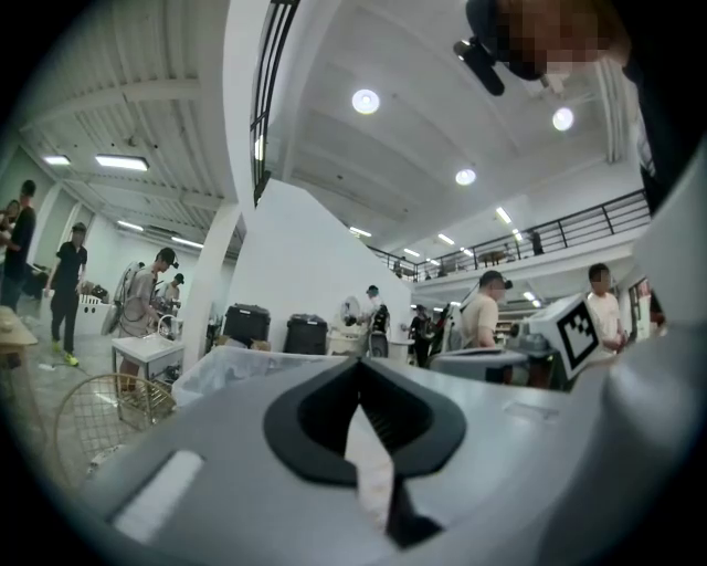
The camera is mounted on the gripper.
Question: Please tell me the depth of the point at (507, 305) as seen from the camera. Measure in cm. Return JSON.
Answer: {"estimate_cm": 624.2}

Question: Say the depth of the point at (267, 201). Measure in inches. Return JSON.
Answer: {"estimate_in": 119.2}

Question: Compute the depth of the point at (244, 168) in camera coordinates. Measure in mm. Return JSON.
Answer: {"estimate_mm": 1646}

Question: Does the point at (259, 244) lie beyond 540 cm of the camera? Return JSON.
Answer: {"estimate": false}

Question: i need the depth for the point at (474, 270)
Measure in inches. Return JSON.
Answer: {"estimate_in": 177.4}

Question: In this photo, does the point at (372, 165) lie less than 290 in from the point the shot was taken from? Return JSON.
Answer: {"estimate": true}

